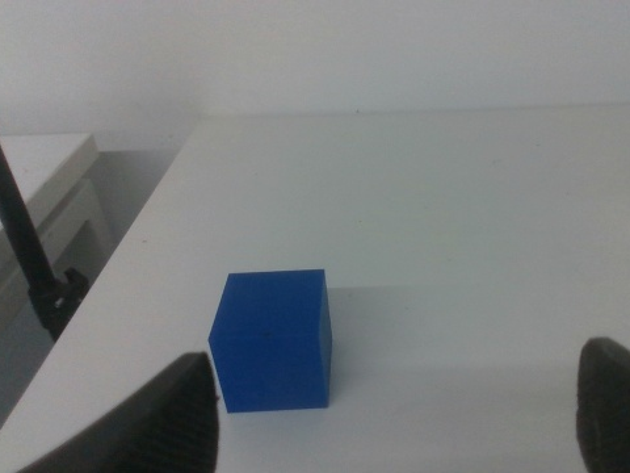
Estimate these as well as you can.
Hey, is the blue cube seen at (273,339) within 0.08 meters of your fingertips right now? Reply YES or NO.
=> NO
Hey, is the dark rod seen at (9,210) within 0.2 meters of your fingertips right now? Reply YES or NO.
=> NO
